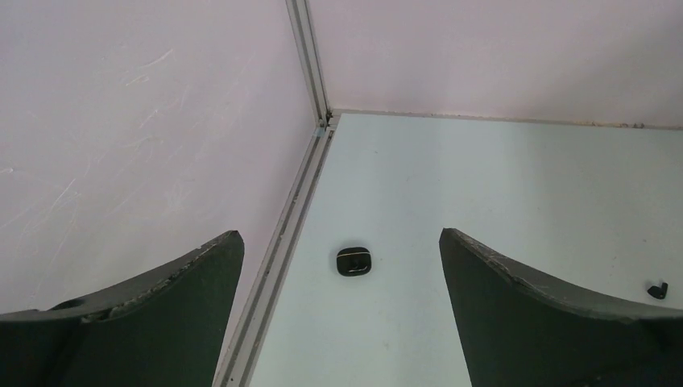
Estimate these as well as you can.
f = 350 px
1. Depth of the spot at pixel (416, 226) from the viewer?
approx. 0.570 m
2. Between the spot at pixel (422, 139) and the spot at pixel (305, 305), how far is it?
approx. 0.390 m
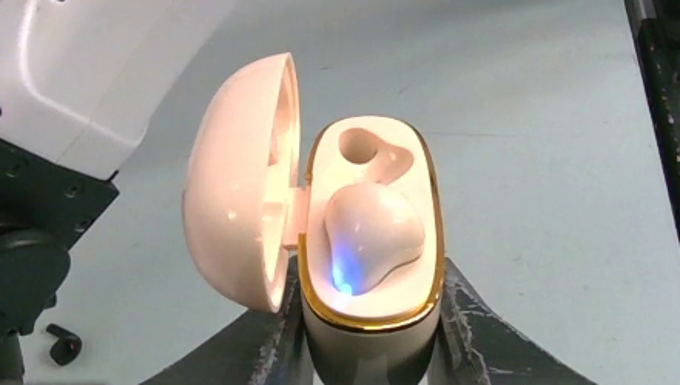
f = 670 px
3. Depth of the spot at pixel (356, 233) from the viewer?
approx. 0.099 m
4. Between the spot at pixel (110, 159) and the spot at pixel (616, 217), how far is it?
approx. 0.314 m
